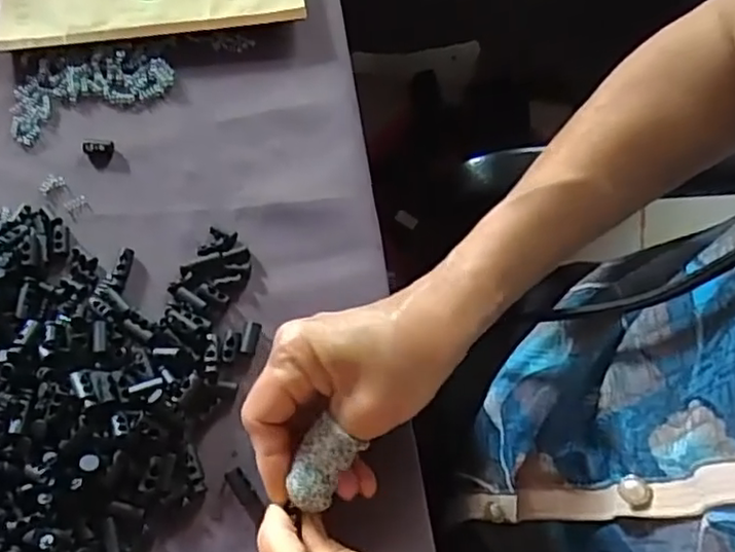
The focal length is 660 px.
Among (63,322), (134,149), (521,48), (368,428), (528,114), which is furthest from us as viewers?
(528,114)

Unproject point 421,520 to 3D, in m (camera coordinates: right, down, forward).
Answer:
(0.026, 0.127, 0.353)

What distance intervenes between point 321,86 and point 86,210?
0.169 metres

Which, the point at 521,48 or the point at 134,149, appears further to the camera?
the point at 521,48

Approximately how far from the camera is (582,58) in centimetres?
79.0

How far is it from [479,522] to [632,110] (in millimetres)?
223

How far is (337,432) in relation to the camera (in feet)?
0.952

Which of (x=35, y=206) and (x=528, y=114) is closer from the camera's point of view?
(x=35, y=206)

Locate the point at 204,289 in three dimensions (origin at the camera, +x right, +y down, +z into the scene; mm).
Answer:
(-92, 8, 360)

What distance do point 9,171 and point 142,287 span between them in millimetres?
123

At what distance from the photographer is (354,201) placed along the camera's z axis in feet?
1.304

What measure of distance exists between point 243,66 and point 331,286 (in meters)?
0.169

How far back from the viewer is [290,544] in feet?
0.894

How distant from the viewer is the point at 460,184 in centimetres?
84.6

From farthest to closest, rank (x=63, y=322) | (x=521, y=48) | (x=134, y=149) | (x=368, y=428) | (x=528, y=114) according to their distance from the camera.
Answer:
(x=528, y=114), (x=521, y=48), (x=134, y=149), (x=63, y=322), (x=368, y=428)

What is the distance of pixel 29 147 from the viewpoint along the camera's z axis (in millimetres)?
395

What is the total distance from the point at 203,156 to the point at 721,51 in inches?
10.89

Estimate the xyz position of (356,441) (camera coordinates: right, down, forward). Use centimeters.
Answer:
(-0.6, 7.2, 29.1)

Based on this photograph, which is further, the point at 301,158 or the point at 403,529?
the point at 301,158

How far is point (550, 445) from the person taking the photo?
13.10 inches

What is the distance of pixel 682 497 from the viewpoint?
27.2 cm

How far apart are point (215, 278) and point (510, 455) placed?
186 mm

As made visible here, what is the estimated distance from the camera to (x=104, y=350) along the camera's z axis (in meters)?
0.336
